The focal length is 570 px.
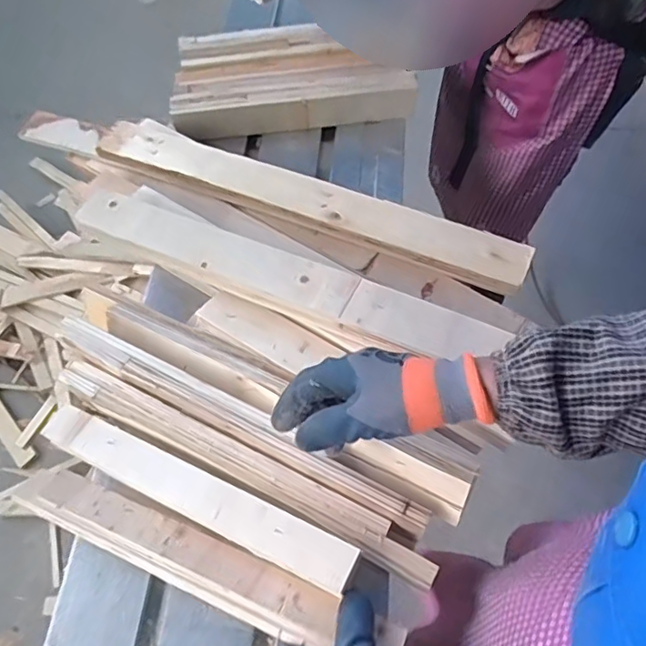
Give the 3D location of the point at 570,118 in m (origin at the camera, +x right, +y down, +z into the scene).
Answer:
(0.361, -0.297, 0.828)

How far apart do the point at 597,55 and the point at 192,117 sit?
557mm

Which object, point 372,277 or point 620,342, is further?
point 372,277

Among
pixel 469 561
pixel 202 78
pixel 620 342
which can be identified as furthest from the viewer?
pixel 202 78

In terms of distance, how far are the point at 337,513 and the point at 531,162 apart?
662 millimetres

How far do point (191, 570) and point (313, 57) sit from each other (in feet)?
2.311

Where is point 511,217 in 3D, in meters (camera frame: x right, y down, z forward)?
(0.334, -0.186, 1.006)

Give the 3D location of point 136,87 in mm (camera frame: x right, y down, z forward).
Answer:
(-666, -842, 2036)

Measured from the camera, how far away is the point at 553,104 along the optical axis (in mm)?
806

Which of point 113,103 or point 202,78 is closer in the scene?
point 202,78

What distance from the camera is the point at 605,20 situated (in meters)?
0.740

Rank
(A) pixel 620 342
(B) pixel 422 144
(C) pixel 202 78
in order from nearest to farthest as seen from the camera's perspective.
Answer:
(A) pixel 620 342 < (C) pixel 202 78 < (B) pixel 422 144

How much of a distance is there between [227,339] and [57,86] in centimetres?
203.9

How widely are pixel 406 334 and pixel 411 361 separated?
130mm

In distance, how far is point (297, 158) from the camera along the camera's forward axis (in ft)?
2.687

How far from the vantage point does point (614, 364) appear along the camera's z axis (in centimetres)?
37.0

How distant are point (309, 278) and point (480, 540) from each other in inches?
35.73

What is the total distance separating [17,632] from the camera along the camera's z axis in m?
1.229

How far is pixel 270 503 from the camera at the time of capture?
0.501 meters

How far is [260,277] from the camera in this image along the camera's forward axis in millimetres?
589

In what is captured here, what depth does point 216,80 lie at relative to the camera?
813 millimetres

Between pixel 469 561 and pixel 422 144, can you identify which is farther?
pixel 422 144

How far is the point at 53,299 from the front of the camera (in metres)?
1.437
